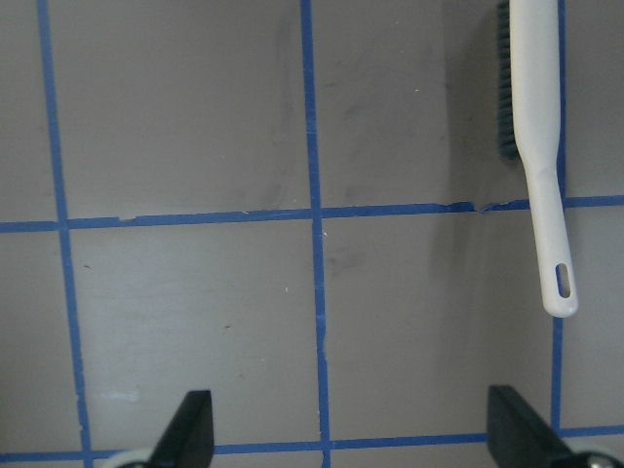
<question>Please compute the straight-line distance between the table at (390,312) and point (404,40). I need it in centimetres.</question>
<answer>25.9cm</answer>
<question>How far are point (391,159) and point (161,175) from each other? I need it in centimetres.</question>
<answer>21.9cm</answer>
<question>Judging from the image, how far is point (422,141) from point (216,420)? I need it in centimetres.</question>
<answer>34.5cm</answer>
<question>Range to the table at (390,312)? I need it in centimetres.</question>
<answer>44.9cm</answer>
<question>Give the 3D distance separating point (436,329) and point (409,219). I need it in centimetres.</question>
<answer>11.3cm</answer>
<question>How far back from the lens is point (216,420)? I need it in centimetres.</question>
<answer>46.1cm</answer>
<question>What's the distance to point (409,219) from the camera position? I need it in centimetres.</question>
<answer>43.8cm</answer>
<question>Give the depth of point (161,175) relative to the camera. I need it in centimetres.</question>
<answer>43.0cm</answer>
